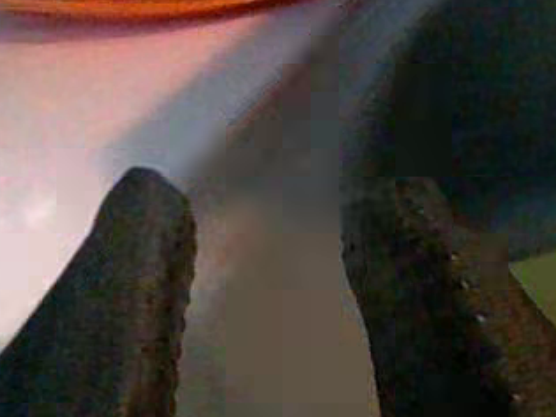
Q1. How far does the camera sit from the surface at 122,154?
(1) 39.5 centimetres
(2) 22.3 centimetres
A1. 2

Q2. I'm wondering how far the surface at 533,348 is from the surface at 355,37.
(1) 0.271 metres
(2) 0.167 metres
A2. 1

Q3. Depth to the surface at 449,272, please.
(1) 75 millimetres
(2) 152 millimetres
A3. 1

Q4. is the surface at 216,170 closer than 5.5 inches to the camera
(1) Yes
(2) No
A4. 2

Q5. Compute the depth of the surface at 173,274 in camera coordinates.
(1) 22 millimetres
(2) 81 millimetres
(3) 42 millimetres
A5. 2

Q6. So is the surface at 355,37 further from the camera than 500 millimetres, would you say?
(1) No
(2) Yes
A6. 1

